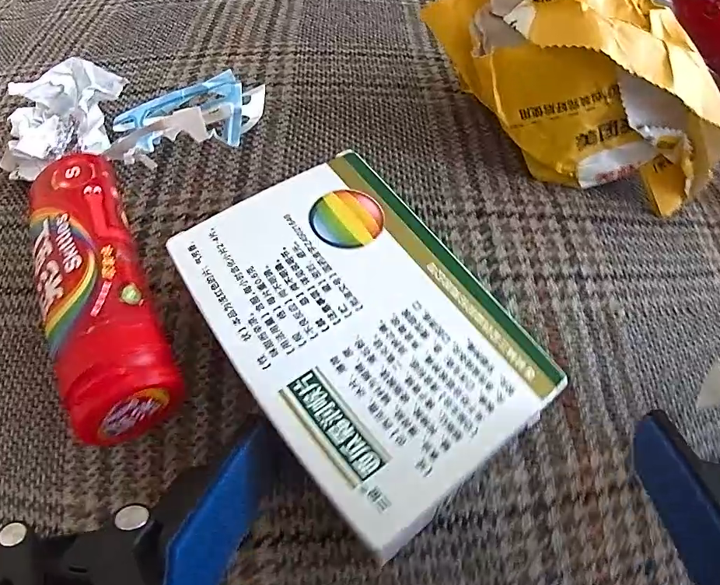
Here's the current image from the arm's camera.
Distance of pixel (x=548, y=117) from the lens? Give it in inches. 6.0 in.
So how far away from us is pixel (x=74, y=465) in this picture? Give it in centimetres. 11.5 cm.
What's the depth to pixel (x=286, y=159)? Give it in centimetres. 17.9 cm.
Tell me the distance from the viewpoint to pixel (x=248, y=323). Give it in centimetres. 11.5 cm.
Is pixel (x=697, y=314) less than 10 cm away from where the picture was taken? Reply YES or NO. NO.
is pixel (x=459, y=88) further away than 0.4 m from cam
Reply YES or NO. NO.
